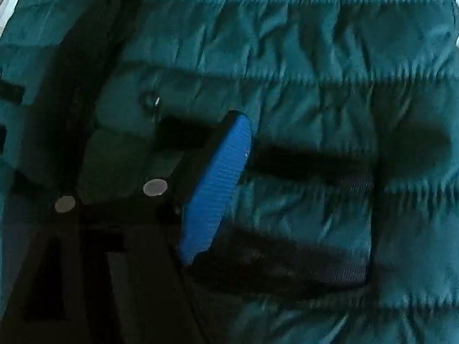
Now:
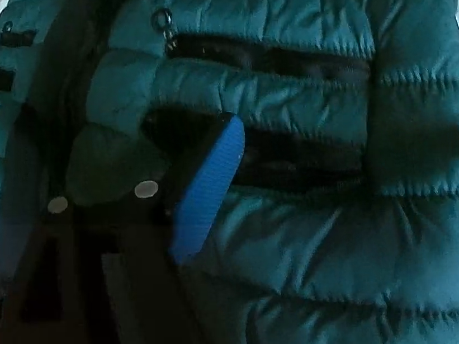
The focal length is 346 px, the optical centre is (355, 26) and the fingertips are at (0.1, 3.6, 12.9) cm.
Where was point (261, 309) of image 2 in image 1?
out of view
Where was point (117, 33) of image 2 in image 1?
[105, 109]
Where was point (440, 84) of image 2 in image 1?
[449, 197]
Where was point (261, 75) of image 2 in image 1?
[258, 177]
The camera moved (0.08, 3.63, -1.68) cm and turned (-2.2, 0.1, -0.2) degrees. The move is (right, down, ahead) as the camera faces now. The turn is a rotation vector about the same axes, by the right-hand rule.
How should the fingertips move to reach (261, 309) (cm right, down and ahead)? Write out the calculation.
In image 1: out of view, so can't triangulate
Estimated depth ≈ 9.0 cm
Right of the camera ≈ -3.4 cm
Down from the camera ≈ 10.3 cm
From the fingertips = (right, down, depth) - fingertips = (-3.4, 10.3, 9.0) - (0.1, 3.6, 12.9) = (-3.5, 6.7, -3.9) cm
Between the fingers? no
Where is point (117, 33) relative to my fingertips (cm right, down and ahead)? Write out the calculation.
In image 1: (105, 109)
Lens distortion: too large to triangulate
Estimated depth ≈ 16.8 cm
Right of the camera ≈ -13.9 cm
Down from the camera ≈ 0.4 cm
From the fingertips = (right, down, depth) - fingertips = (-13.9, 0.4, 16.8) - (0.1, 3.6, 12.9) = (-14.0, -3.2, 3.9) cm
Between the fingers? no
